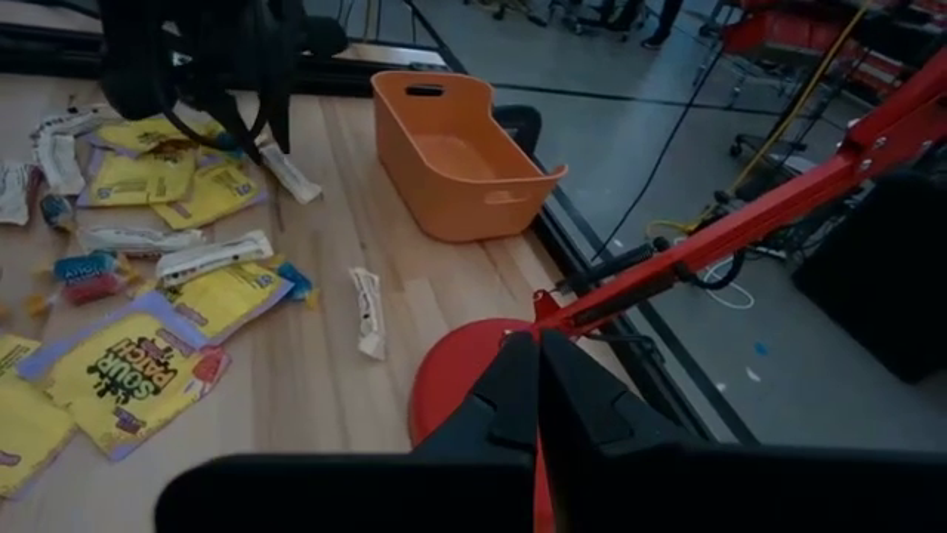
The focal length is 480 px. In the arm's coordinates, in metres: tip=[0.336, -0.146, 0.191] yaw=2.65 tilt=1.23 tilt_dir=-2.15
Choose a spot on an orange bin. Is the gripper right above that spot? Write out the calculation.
Orange bin: pixel (471, 185)
Spot straight below the gripper: below the picture
Error right in the picture ~ 0.013 m
Error up in the picture ~ 0.271 m
Picture right, in the arm's axes = (cos(yaw), sin(yaw)) = (cos(2.65), sin(2.65)) = (-0.882, 0.472)
Picture up, in the arm's axes = (-sin(yaw), cos(yaw)) = (-0.472, -0.882)
Move = error right * picture right + error up * picture up = 0.013 * (-0.882, 0.472) + 0.271 * (-0.472, -0.882) = (-0.139, -0.233) m
New position = tip + move = (0.336, -0.146) + (-0.139, -0.233) = (0.197, -0.379) m
Length of the move = sqrt((-0.139)**2 + (-0.233)**2) = 0.271 m
Lined up (within 0.02 m)? 0.271 >= 0.02, so no
